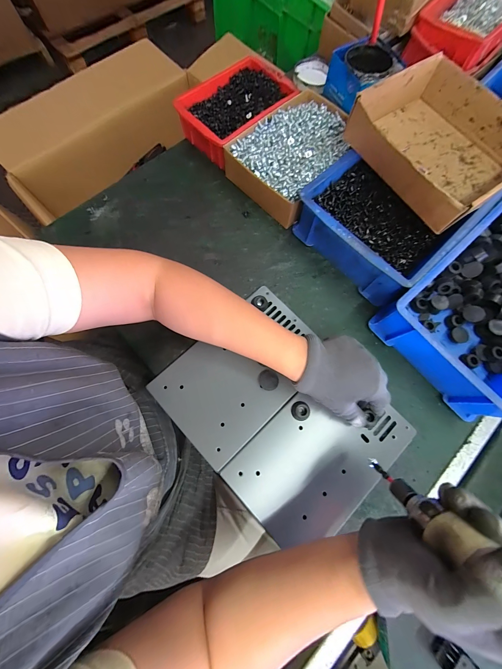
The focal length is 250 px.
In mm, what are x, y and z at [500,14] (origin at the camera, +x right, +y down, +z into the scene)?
(448, -577, 454)

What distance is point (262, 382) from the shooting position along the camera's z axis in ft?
1.151

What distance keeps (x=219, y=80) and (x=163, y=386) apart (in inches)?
21.59

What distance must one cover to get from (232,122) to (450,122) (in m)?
0.358

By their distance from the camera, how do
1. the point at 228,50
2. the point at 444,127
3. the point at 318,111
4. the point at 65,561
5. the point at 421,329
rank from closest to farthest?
1. the point at 65,561
2. the point at 421,329
3. the point at 444,127
4. the point at 318,111
5. the point at 228,50

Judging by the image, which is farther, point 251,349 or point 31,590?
point 251,349

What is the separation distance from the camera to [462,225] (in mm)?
359

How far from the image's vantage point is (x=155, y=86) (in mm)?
692

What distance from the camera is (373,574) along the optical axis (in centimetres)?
19.3

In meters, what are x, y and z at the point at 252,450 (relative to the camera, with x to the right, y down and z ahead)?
(0.003, 0.152, 0.332)

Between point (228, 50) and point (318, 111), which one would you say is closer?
point (318, 111)

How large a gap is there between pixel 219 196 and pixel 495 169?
0.435 metres

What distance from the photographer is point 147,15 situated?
5.119 feet

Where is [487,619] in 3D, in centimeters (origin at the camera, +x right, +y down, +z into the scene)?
(13.2, 15.9, 14.1)

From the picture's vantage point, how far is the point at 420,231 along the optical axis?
391 mm

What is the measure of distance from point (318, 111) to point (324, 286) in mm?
323

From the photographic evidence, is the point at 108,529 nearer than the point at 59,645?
No

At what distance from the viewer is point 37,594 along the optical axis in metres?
0.164

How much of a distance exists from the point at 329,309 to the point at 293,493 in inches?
10.51

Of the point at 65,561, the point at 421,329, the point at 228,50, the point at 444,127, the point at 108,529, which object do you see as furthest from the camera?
the point at 228,50

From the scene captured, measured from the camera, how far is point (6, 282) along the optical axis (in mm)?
176

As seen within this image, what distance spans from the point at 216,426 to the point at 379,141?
17.34 inches

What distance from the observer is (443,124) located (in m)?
0.404
